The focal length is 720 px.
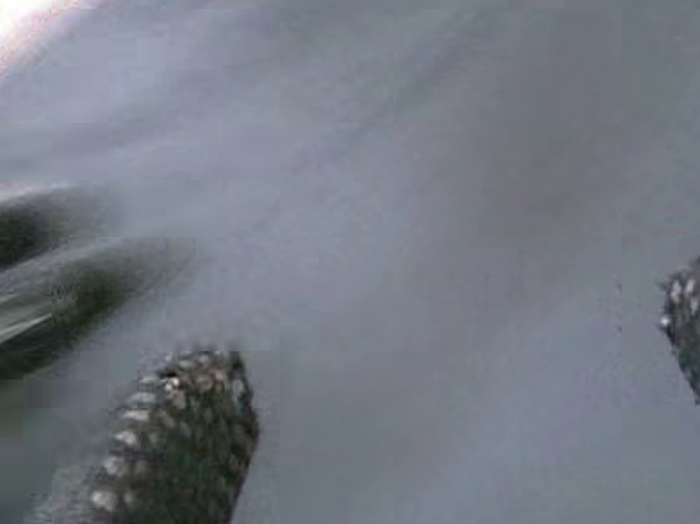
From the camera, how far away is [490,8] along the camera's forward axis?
1.022 ft

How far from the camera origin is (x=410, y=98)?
29.2 cm

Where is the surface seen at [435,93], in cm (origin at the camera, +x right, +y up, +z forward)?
(3.4, 6.6, 28.9)

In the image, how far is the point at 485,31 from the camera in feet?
0.99

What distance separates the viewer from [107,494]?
67 mm

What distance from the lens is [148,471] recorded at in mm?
72

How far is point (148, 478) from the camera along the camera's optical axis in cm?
7.2

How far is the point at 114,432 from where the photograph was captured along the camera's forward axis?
0.07 m

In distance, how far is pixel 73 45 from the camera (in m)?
0.42

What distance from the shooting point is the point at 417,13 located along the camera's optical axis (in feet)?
1.07
